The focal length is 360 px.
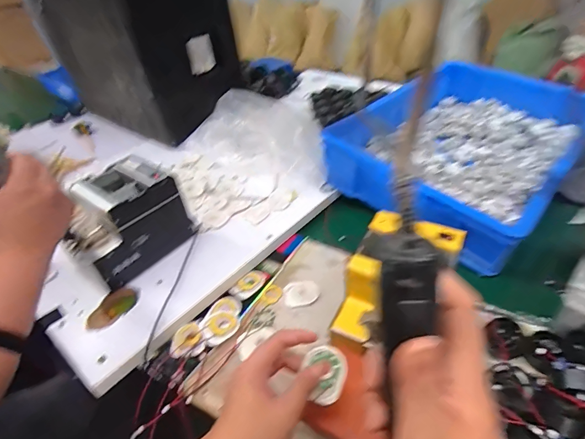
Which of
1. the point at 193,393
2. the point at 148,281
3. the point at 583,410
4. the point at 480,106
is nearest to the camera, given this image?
the point at 583,410

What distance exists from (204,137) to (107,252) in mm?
456

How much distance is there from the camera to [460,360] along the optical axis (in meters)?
0.211

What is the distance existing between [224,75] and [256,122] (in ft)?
1.053

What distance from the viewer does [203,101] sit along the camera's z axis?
103.9 cm

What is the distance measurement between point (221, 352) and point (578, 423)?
45.0 centimetres

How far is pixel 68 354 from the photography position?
20.57 inches

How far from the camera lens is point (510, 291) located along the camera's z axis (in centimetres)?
72.7

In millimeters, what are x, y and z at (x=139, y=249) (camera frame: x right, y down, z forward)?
(-257, 50, 613)

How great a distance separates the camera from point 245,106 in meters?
0.819

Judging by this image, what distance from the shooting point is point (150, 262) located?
2.107 ft

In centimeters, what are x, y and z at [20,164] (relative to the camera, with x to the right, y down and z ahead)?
(-33.4, -6.8, 45.2)

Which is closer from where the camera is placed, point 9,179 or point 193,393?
point 9,179

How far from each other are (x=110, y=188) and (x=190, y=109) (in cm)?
44.2

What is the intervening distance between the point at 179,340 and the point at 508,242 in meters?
0.534

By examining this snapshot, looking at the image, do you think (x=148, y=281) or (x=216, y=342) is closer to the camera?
(x=216, y=342)

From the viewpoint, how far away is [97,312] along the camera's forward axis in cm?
58.8

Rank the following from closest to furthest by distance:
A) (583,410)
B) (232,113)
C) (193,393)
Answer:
(583,410), (193,393), (232,113)

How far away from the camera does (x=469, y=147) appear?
2.896 ft

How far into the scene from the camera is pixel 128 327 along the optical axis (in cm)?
55.5

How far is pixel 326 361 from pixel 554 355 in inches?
12.42

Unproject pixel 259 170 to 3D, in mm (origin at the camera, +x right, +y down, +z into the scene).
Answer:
(-76, -115, 838)
